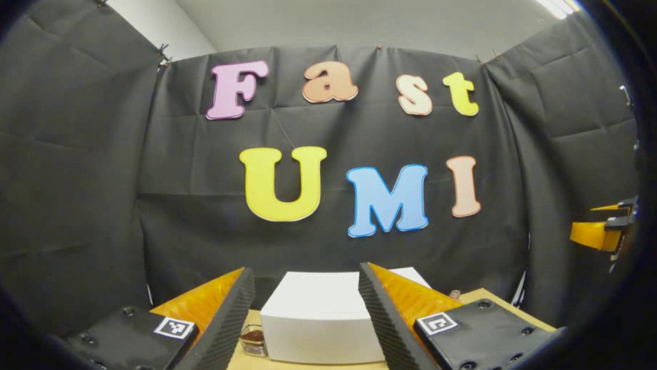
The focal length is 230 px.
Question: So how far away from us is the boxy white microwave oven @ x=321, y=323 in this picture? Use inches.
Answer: The camera is 16.7 in from the boxy white microwave oven @ x=321, y=323.

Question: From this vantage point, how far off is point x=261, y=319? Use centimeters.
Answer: Somewhere near 42.7 cm.

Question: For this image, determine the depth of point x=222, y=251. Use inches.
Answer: Its depth is about 31.1 in.

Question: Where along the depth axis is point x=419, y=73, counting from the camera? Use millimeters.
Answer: Somewhere near 1038 mm.

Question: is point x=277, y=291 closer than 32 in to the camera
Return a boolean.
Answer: true

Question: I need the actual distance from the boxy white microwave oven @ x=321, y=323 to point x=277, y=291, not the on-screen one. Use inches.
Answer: About 7.8 in.

